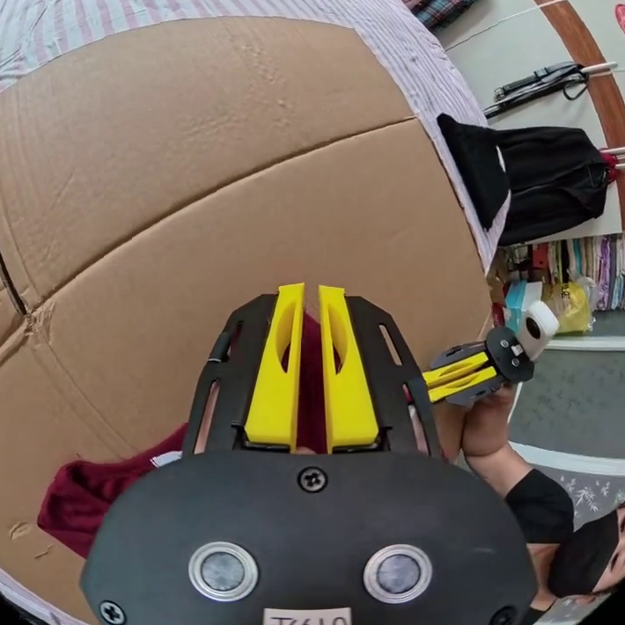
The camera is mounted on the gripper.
Query: the depth at point (350, 271) (centimeters)?
Result: 32.0
Query: Can you tell how far point (467, 121) is from the camera (centimeters)?
Result: 60.8
Query: How far back from the lens is point (332, 139) (centimeters)?
Result: 30.1
Query: From the camera, how far is point (301, 216) (centimeters)?
Result: 27.9
Query: Where along the depth axis is point (169, 338), counting from the camera (centimeters)?
Result: 20.8
Query: Give me the depth of point (442, 261). Give it in centimeters.
Result: 44.5
